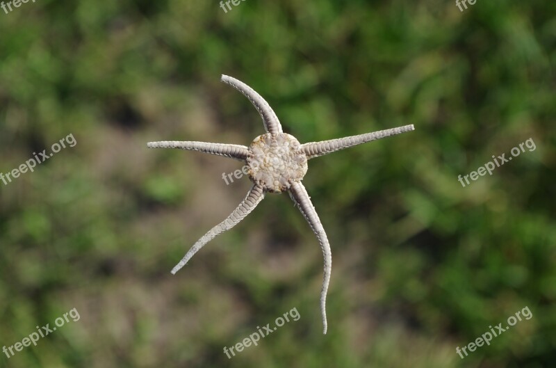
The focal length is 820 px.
Q: How far would I have to move to get from the surface at x=260, y=147 to the starfish at pixel x=274, y=173 in a straight line?
A: 0.4 inches.
Q: Find the distance between the surface at x=282, y=155 and the surface at x=276, y=168.
A: 0.2 inches.
Q: Report the depth value at the surface at x=276, y=168.
A: 10.3 inches.
Q: Camera-to-starfish range?
A: 10.3 inches.
Q: I'd like the distance from the camera to the surface at x=260, y=147.
A: 10.4 inches.
Q: What's the range from the camera to the surface at x=282, y=155?
A: 10.3 inches.
